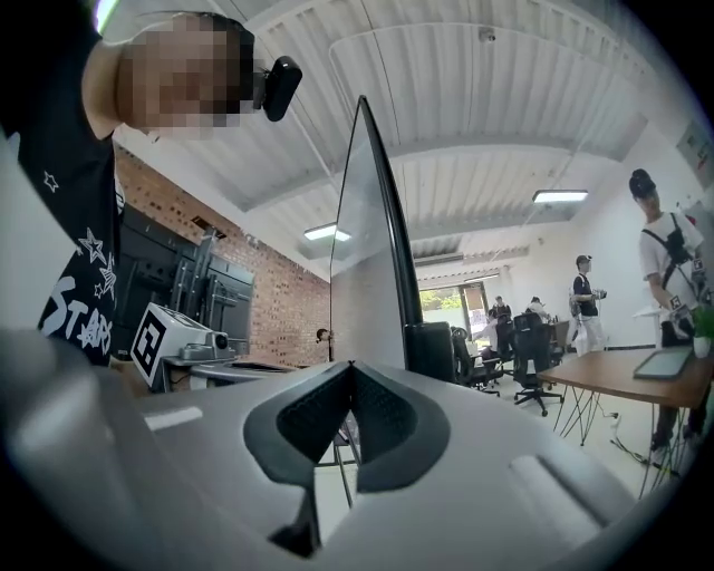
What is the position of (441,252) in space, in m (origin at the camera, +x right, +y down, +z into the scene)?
(1.882, -0.637, 3.608)

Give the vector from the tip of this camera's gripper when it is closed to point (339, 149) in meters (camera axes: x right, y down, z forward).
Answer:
(-0.182, -1.322, 1.286)

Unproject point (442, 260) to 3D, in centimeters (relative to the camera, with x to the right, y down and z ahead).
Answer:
(180.3, -43.2, 341.6)

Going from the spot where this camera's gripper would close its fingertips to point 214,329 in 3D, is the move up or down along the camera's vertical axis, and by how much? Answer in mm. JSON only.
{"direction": "down", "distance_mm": 248}

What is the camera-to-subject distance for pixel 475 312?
4019mm

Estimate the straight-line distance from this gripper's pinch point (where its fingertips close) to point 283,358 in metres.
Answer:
2.536

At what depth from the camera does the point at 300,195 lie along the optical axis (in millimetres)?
1924

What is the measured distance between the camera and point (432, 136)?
1237 mm

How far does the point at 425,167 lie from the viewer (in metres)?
1.595

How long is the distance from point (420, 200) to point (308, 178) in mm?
1460

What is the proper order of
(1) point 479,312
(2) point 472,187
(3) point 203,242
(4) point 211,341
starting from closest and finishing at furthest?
(4) point 211,341, (3) point 203,242, (2) point 472,187, (1) point 479,312

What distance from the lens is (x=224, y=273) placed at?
98.4 cm

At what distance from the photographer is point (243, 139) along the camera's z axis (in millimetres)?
1116

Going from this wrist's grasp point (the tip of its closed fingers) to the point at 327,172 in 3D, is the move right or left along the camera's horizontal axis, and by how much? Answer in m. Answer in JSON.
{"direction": "left", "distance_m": 0.292}

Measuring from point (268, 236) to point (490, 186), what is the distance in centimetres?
313.5

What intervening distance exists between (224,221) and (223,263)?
0.919 m

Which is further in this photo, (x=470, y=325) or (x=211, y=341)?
(x=470, y=325)

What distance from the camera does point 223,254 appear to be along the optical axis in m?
1.502

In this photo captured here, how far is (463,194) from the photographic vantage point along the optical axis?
193.4cm

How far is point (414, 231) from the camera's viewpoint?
277.9 cm

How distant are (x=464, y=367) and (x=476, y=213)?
91.03 inches

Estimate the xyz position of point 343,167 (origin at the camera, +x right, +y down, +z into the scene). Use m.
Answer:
(-0.157, -1.103, 1.466)

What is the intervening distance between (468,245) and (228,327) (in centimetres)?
416.7

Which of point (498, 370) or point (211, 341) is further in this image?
point (498, 370)

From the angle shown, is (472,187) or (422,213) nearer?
(472,187)

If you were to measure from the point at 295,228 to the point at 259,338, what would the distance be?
5.679 ft

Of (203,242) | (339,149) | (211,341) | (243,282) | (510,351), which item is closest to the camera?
(211,341)
